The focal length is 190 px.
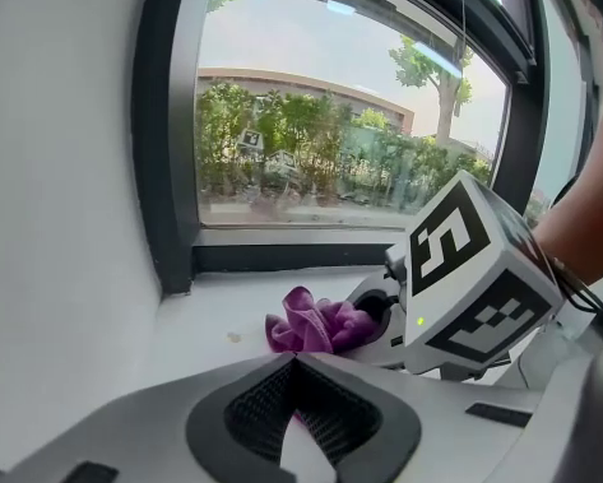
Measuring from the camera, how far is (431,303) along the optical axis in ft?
0.252

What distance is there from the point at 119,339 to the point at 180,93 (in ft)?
0.891

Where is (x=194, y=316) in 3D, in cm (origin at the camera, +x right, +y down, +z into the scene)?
(-14.0, 9.7, 21.9)

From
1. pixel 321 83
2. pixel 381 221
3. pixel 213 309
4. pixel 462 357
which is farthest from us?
pixel 381 221

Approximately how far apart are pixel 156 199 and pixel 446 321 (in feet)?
0.880

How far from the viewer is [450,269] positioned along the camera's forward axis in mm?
75

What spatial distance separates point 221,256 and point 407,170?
45.5cm

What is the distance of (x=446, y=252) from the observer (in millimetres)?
82

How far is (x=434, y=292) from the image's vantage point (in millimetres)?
79

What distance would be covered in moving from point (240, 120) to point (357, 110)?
8.93 inches

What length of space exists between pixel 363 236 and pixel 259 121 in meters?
0.300

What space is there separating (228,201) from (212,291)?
0.175 metres

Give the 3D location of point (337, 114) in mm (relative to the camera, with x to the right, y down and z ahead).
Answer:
(70, -248, 341)

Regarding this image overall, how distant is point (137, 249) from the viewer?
17.7 cm

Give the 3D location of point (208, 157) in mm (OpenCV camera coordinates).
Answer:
(-163, -153, 312)

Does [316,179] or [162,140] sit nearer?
[162,140]

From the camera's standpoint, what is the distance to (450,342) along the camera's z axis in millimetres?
72

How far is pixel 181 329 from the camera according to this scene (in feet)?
0.649

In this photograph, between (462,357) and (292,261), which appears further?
(292,261)

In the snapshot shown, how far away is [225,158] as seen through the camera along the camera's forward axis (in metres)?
0.322

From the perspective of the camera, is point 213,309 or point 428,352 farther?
point 213,309

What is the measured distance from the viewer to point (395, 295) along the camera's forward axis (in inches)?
5.88

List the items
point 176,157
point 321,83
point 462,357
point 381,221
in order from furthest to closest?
point 381,221 > point 321,83 > point 176,157 > point 462,357
